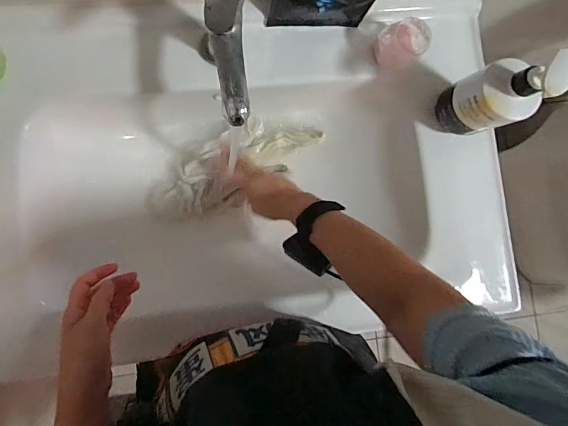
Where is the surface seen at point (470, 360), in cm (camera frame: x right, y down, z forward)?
(13.1, 10.3, 30.8)

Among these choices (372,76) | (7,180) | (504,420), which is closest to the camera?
(504,420)

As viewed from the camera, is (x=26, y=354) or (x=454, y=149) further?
(x=454, y=149)

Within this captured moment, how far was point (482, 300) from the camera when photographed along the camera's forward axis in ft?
2.095

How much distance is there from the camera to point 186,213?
636 millimetres

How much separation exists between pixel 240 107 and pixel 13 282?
372 millimetres

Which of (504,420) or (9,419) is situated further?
(9,419)

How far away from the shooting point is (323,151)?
0.661 metres

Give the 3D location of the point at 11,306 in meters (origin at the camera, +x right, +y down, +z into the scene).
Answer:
(-0.350, 0.119, 0.478)

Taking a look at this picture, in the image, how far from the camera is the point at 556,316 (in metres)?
1.574

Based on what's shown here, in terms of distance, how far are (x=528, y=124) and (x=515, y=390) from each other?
1428 mm

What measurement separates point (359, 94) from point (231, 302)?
39.1 centimetres

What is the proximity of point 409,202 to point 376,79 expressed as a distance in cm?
18.7

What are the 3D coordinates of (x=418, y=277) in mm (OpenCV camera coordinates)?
(134, 62, 425)

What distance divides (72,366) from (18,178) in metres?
0.261

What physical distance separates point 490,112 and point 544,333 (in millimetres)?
1414

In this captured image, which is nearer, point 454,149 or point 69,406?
point 69,406

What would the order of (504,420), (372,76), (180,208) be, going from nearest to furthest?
(504,420) < (372,76) < (180,208)

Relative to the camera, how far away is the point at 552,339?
62.79 inches

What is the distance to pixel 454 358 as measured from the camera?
31.3 cm

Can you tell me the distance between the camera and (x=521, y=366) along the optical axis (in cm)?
28.7

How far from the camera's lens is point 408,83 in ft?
1.829

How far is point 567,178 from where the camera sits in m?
1.176
